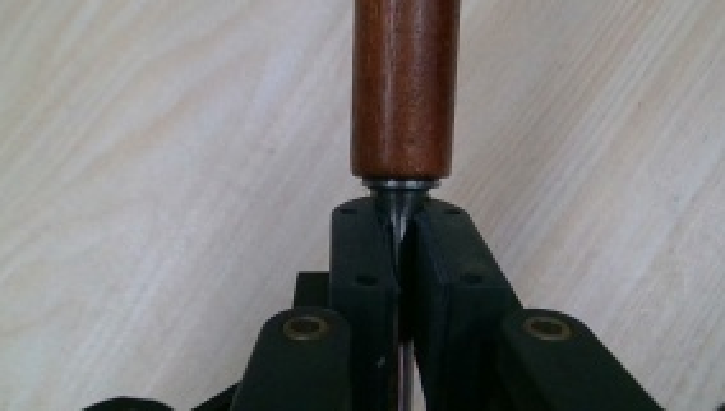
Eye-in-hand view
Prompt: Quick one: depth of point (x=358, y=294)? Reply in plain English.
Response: Seen from the camera, point (x=358, y=294) lies at a depth of 3.1 inches.

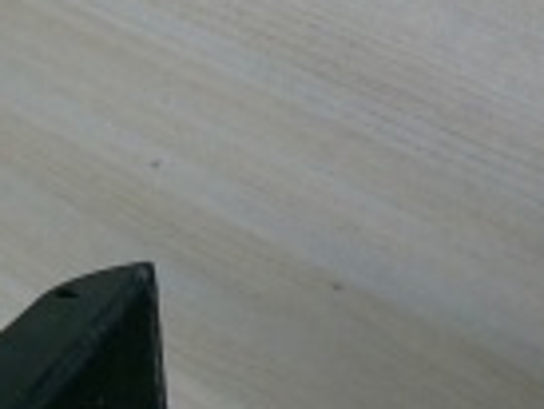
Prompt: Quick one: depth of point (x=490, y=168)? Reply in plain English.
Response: Seen from the camera, point (x=490, y=168) lies at a depth of 6.8 inches.

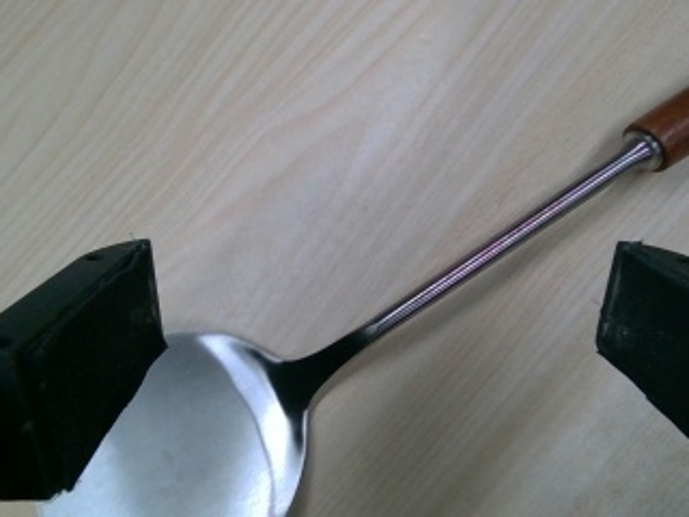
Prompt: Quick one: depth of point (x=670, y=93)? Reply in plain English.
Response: Seen from the camera, point (x=670, y=93) lies at a depth of 6.0 inches.

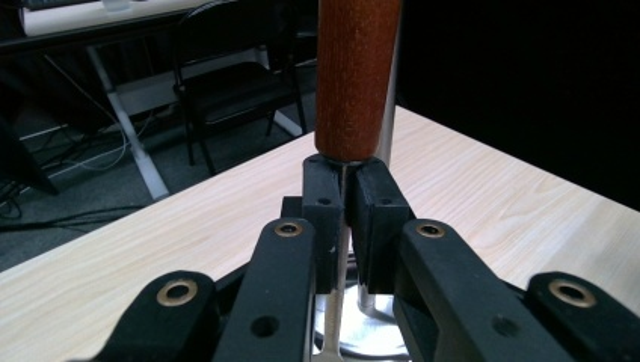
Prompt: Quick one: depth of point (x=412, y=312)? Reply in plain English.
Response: Seen from the camera, point (x=412, y=312) lies at a depth of 3.0 inches.

